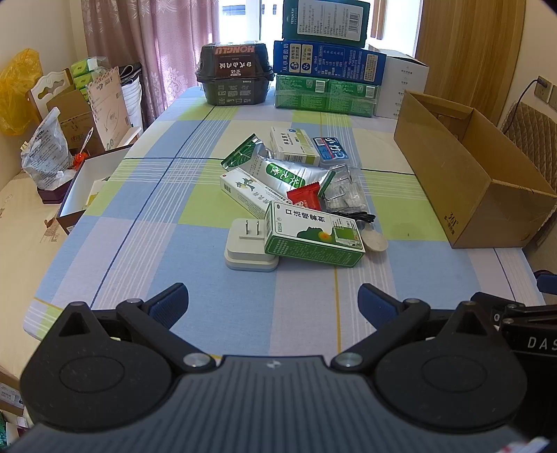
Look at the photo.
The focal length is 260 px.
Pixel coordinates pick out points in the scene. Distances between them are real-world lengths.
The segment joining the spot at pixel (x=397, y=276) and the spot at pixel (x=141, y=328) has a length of 0.303 m.
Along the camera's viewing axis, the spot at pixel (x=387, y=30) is 0.792 m out.
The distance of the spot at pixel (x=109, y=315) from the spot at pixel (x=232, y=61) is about 0.643 m.
